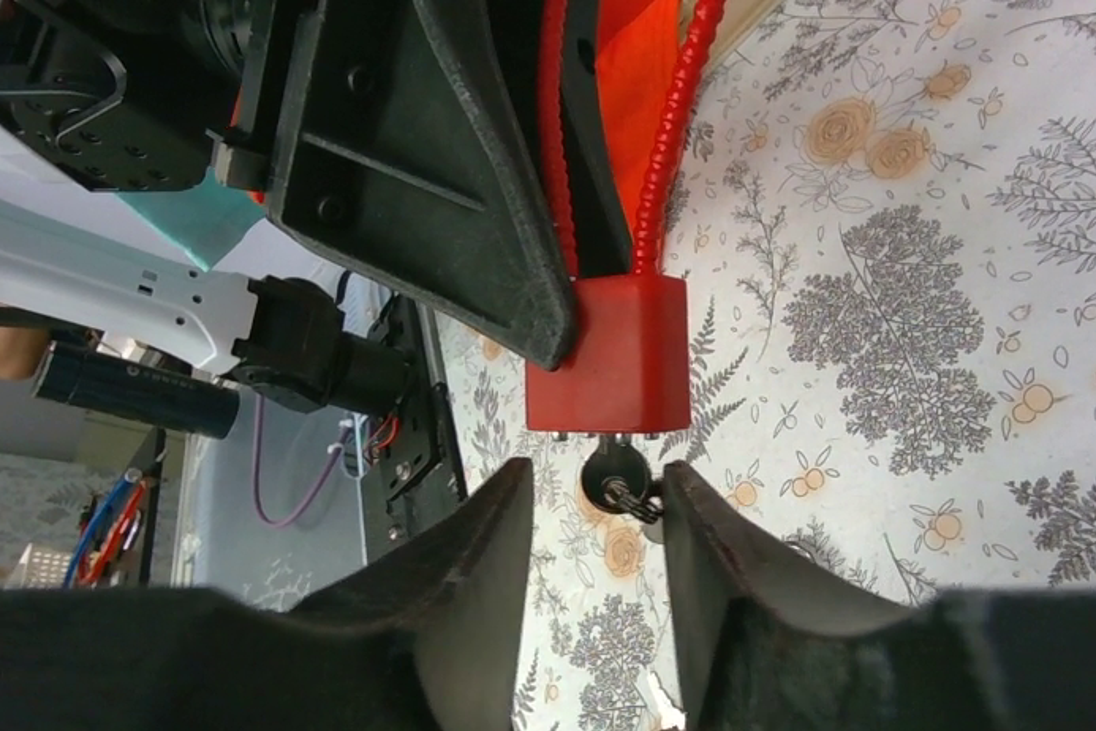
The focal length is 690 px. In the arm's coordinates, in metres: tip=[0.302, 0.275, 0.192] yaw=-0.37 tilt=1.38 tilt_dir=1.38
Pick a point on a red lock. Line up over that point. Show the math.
Red lock: pixel (616, 391)
Spot straight below the gripper: (597, 471)
Gap right in the image ≈ 0.019 m
Gap up in the image ≈ 0.009 m
Image right, in the arm's axes = (cos(yaw), sin(yaw)) = (cos(-0.37), sin(-0.37)) = (0.932, -0.362)
Image up, in the arm's axes = (-sin(yaw), cos(yaw)) = (0.362, 0.932)
Move = gap right × image right + gap up × image up = 0.019 × (0.932, -0.362) + 0.009 × (0.362, 0.932) = (0.021, 0.002) m
New position = tip + move = (0.302, 0.275) + (0.021, 0.002) = (0.323, 0.277) m
Distance to move = √(0.021² + 0.002²) = 0.021 m
Lined up to begin with (within 0.02 m)? 0.021 ≥ 0.02, so no
